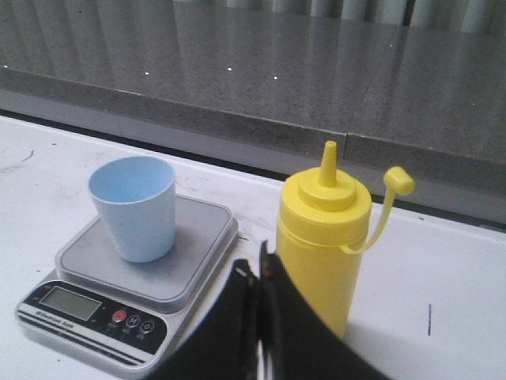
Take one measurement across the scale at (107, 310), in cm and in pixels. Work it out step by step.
True size ≈ 14.8 cm
Opposite edges: (70, 240), (194, 310)
Apparent size = √((194 − 70)² + (310 − 240)²) = 142 px
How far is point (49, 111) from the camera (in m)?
0.67
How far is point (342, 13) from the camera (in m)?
1.01
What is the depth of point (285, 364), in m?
0.07
